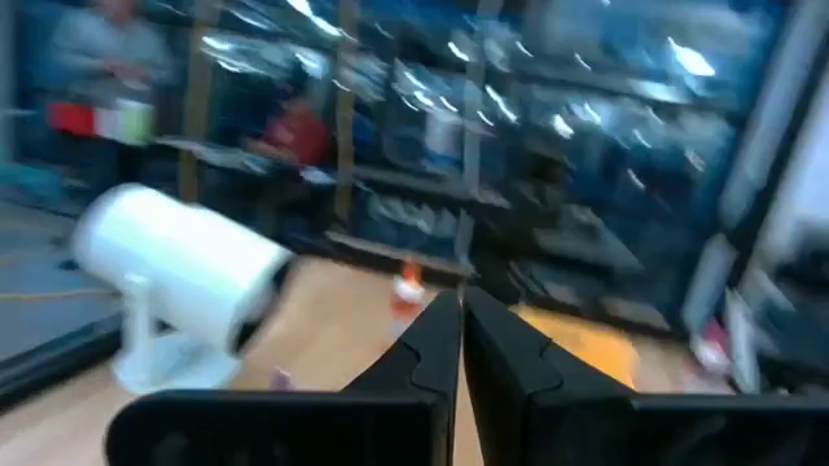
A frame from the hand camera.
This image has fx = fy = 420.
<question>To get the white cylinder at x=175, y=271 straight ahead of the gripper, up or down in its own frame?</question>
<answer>Down.</answer>
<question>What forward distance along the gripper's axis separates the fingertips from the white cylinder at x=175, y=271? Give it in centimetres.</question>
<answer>21.0 centimetres.</answer>
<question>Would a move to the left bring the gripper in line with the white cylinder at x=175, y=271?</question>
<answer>Yes.</answer>
